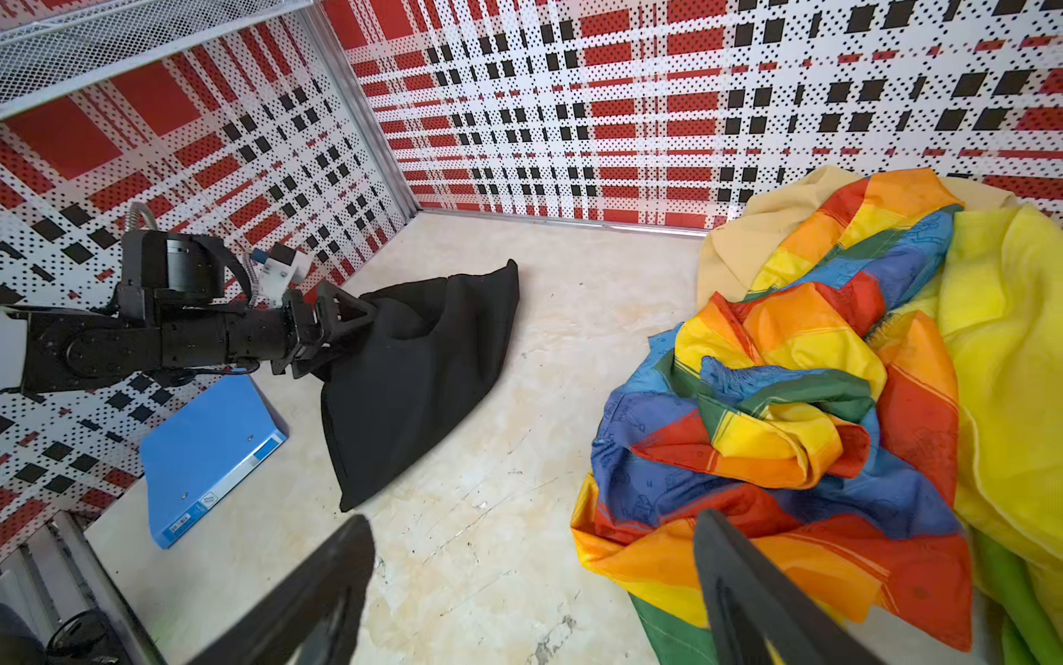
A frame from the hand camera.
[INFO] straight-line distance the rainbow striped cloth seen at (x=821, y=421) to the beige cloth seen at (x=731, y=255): 294 mm
